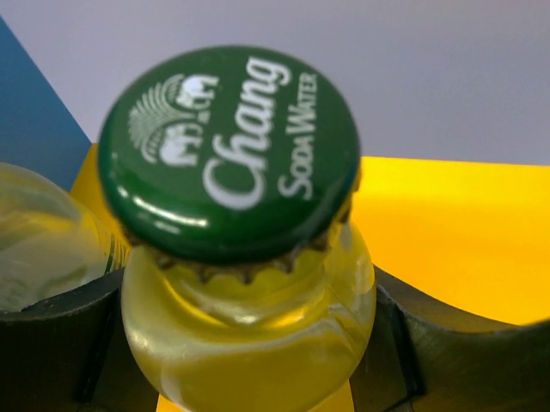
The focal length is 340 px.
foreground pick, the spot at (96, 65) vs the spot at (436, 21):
the spot at (436, 21)
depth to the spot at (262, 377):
7 cm
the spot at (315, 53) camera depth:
31 cm
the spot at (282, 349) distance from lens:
7 cm
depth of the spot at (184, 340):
7 cm
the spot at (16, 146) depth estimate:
18 cm
